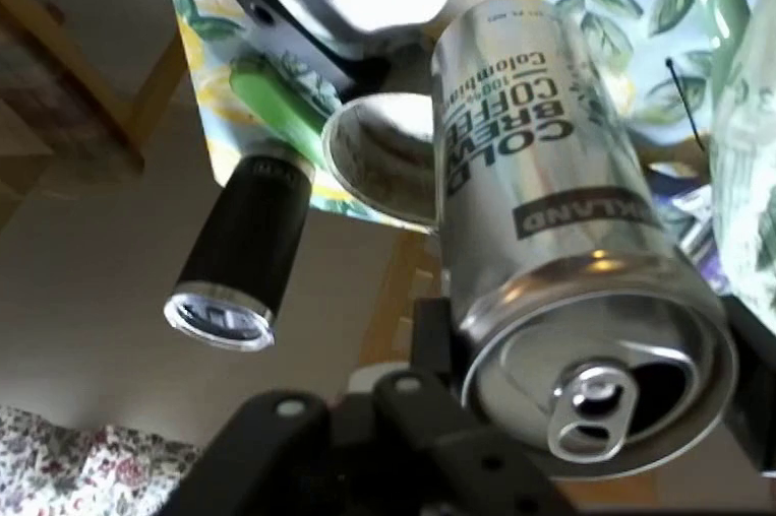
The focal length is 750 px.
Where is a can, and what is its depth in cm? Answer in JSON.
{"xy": [552, 171], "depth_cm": 15.2}
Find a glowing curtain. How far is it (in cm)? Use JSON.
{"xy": [45, 506], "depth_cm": 129.1}
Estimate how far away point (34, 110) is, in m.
1.239
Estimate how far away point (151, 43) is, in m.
1.716
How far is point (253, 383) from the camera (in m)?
1.429
